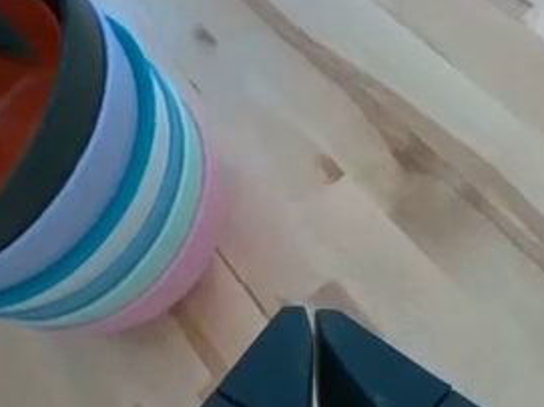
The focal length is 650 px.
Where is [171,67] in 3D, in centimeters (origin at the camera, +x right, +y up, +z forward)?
(-7.0, 9.5, 45.8)

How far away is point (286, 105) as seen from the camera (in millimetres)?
412

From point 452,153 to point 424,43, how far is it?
3.01 inches

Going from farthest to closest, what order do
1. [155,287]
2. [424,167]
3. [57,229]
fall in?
[424,167]
[155,287]
[57,229]

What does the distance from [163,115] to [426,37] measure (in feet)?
0.608

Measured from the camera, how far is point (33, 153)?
23.1 centimetres

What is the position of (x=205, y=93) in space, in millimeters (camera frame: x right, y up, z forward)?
(-44, 73, 438)

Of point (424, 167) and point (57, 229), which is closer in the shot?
point (57, 229)

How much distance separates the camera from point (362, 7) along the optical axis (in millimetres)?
420

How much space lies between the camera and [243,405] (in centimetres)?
7.1

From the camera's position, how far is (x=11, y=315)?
0.277 meters

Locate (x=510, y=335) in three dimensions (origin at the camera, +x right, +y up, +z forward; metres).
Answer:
(0.115, -0.064, 0.313)

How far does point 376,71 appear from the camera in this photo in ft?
1.307

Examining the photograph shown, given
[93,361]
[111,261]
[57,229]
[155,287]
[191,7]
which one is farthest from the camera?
[191,7]

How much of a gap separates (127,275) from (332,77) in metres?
0.192

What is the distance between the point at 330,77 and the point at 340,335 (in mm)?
330

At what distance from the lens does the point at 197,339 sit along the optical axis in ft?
1.215

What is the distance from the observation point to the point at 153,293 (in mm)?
311

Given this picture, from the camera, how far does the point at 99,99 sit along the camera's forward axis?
0.813 ft

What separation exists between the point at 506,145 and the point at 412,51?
0.085 metres

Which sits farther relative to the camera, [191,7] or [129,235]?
[191,7]

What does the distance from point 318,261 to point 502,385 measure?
0.375 feet
